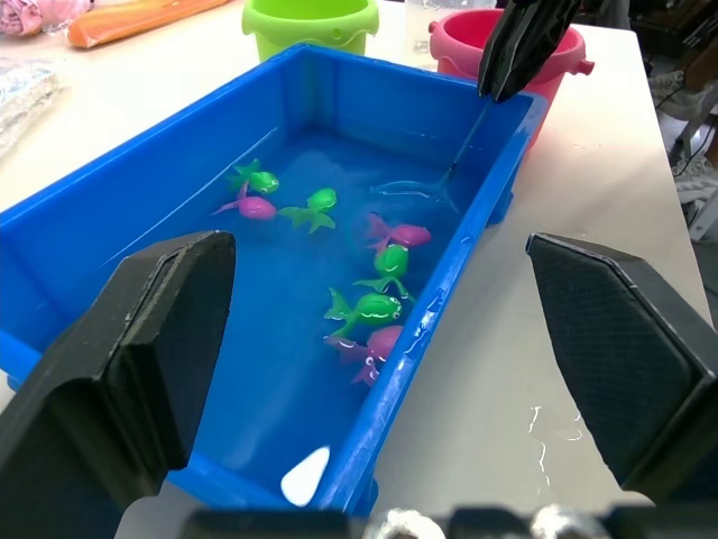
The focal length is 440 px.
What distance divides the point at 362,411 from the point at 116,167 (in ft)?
0.603

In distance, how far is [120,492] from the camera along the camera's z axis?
2.45 inches

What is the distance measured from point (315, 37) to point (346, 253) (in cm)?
18.5

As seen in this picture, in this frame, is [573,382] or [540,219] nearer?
[573,382]

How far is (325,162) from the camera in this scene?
33.7 centimetres

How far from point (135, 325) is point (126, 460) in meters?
0.020

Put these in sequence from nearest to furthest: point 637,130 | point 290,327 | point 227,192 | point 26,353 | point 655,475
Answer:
1. point 655,475
2. point 26,353
3. point 290,327
4. point 227,192
5. point 637,130

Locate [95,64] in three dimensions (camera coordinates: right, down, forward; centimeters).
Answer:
(-30.2, -23.7, 50.2)

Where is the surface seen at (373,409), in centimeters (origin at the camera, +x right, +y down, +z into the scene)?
(0.5, 4.3, 13.6)

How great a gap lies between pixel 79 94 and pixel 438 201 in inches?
15.68

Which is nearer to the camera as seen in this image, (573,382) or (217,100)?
(573,382)

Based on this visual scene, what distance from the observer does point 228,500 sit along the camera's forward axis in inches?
4.65

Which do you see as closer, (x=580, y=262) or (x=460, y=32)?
(x=580, y=262)

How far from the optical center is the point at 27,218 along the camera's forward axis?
196 mm

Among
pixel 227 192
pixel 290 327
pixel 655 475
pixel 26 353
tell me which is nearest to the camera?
pixel 655 475

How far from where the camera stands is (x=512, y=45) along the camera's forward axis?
23.4cm

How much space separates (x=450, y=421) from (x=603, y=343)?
0.143 metres

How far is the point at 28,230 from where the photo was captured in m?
0.199

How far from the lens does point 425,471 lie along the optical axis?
0.622ft

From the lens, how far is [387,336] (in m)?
0.214

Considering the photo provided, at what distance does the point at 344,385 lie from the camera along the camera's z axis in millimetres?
206

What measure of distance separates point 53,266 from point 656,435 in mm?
246

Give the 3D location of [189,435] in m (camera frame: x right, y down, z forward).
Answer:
(-0.027, 0.027, 0.070)
